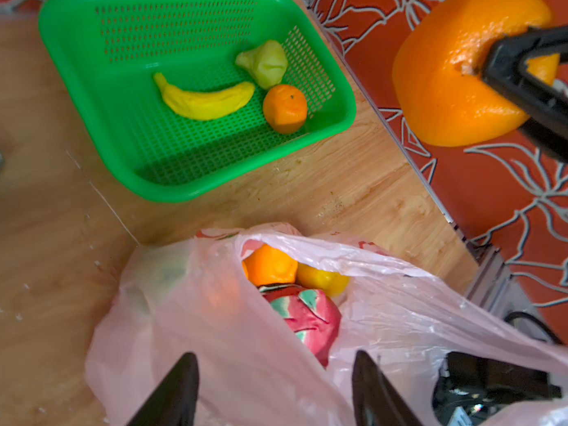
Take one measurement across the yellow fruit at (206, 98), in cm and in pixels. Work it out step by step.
Physical span ~ 13.1 cm
Endpoints: (161, 94), (246, 103)
Span in pixels = sqrt((246 - 161)**2 + (103 - 94)**2) = 85 px
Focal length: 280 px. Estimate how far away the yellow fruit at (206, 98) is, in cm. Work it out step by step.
Distance = focal length * physical span / span in pixels = 280 * 13.1 / 85 = 43.2 cm
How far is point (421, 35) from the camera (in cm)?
16.9
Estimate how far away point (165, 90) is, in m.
0.40
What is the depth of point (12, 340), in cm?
27.0
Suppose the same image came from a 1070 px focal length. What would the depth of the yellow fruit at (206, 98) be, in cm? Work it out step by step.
Distance = focal length * physical span / span in pixels = 1070 * 13.1 / 85 = 164.9 cm
